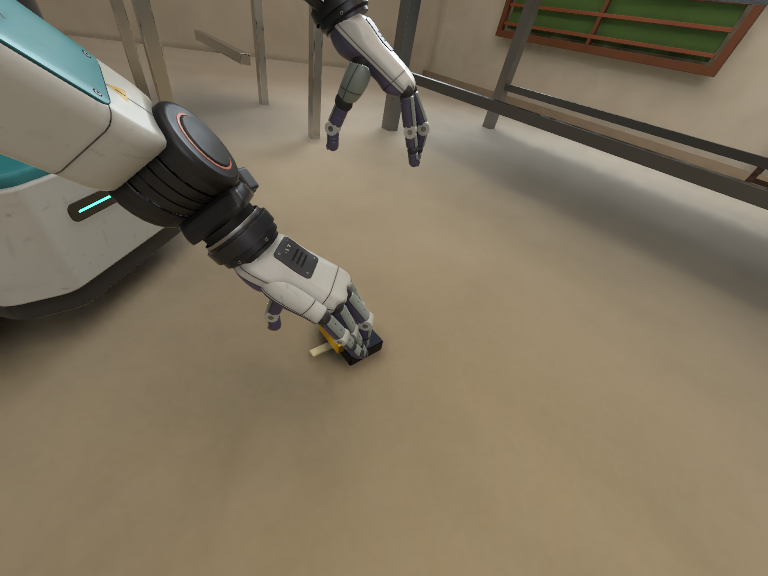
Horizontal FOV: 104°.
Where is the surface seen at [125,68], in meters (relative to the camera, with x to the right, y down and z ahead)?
(-1.330, -1.129, 1.543)

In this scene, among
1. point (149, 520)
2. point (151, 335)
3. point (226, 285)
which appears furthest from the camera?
point (226, 285)

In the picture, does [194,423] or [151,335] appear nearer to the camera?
[194,423]

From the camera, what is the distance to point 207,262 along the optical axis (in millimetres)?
558

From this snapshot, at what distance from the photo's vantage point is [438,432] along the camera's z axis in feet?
1.282

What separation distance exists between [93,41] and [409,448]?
3031mm

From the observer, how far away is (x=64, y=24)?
191.1 centimetres

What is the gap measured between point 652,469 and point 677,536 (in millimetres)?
74

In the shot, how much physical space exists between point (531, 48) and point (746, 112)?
1.716 m

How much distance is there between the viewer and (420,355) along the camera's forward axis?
0.480m

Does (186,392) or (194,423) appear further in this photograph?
(186,392)

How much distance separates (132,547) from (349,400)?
237 mm

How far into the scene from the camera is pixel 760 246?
1154 mm

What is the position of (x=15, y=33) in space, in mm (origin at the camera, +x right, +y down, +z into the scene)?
(-167, -116, 136)

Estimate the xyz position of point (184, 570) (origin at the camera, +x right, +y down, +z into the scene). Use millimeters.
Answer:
(-173, 245, 261)

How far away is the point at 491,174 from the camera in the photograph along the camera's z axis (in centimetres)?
125.6

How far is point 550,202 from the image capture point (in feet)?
3.680

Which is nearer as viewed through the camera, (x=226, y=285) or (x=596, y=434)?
(x=596, y=434)

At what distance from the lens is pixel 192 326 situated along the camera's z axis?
448 millimetres

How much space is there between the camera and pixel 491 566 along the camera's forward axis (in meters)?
0.298

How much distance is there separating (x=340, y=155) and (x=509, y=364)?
0.950m

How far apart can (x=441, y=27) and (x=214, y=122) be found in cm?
354.9

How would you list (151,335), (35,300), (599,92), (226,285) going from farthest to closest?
(599,92), (226,285), (151,335), (35,300)
